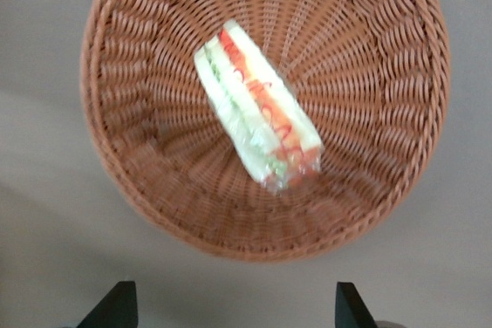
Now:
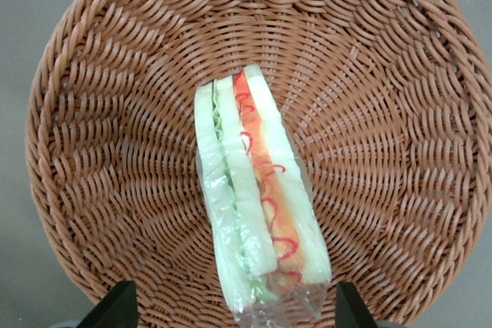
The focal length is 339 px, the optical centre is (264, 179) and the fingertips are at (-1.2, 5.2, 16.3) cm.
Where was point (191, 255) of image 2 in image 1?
[232, 187]
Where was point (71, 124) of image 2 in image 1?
[115, 111]
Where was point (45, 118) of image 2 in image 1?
[97, 110]
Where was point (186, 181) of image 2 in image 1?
[209, 128]
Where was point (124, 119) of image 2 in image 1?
[150, 98]
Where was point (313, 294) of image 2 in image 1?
[313, 156]
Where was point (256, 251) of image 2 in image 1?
[263, 137]
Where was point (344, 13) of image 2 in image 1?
out of view
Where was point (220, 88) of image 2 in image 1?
[210, 46]
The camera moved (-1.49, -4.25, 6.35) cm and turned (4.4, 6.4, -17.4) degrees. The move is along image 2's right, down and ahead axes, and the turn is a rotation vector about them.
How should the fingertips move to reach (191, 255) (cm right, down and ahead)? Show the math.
Match in image 1: (232, 187)
Lens distortion: small
Without the rotation = (232, 187) rotated by (-4.4, -6.4, 17.4) degrees = (189, 197)
Disparity in y = 197 − 255 = -58 px
Pixels from centre = 197 − 179 = 18 px
Depth = (focal length × move down − pixels from centre × move ahead) ÷ disparity = (339 × (-4.25) − 18 × 6.35) ÷ (-58) = (-1440.75 − 114.3) ÷ (-58) = -1555.05 ÷ (-58) = 26.8 cm
Right of the camera = (x − centre x) × depth ÷ focal length = (191 − 264) × 26.8 ÷ 339 = -5.8 cm
Down from the camera = (y − centre y) × depth ÷ focal length = (255 − 179) × 26.8 ÷ 339 = 6.0 cm
From the fingertips = (right, down, depth) − fingertips = (-5.8, 6.0, 26.8) − (-1.2, 5.2, 16.3) = (-4.6, 0.8, 10.5) cm
Is that point where the fingertips would close? no
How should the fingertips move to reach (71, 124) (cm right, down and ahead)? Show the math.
Match in image 1: (115, 111)
Lens distortion: small
Without the rotation = (115, 111) rotated by (-4.4, -6.4, 17.4) degrees = (96, 86)
Disparity in y = 86 − 124 = -38 px
Pixels from centre = 86 − 179 = -93 px
Depth = (focal length × move down − pixels from centre × move ahead) ÷ disparity = (339 × (-4.25) − (-93) × 6.35) ÷ (-38) = (-1440.75 − (-590.55)) ÷ (-38) = -850.2 ÷ (-38) = 22.4 cm
Right of the camera = (x − centre x) × depth ÷ focal length = (71 − 264) × 22.4 ÷ 339 = -12.8 cm
Down from the camera = (y − centre y) × depth ÷ focal length = (124 − 179) × 22.4 ÷ 339 = -3.6 cm
From the fingertips = (right, down, depth) − fingertips = (-12.8, -3.6, 22.4) − (-1.2, 5.2, 16.3) = (-11.6, -8.8, 6.1) cm
Is that point where the fingertips would close? no
